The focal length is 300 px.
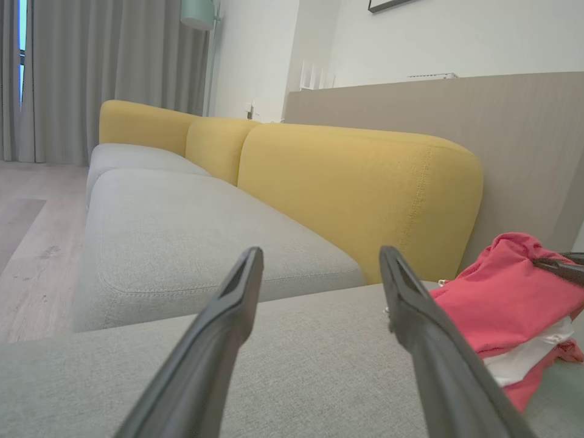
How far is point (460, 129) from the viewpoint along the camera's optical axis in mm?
875

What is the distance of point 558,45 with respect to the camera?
2.847ft

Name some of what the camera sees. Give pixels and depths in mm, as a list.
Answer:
- yellow backrest [356,194]: 815 mm
- garment [502,305]: 311 mm

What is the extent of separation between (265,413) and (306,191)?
2.789 ft

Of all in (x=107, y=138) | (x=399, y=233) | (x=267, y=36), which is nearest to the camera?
(x=399, y=233)

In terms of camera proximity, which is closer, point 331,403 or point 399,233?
point 331,403

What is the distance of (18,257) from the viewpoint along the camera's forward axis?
45.02 inches

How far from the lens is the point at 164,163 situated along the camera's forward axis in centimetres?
165.2

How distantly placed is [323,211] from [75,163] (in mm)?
3013

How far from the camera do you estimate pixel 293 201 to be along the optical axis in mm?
1095

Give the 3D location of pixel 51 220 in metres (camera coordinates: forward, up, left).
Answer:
(1.545, -0.009, 1.189)

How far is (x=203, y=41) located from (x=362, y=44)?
225.0 cm

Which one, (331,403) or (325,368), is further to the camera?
(325,368)

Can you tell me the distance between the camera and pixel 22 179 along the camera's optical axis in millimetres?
2198

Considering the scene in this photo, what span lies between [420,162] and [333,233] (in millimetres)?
318

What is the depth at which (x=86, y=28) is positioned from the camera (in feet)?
9.058

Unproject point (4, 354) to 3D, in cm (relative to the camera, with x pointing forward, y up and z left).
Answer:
(25.8, -11.6, 24.6)

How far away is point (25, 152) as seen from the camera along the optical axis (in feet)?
9.105
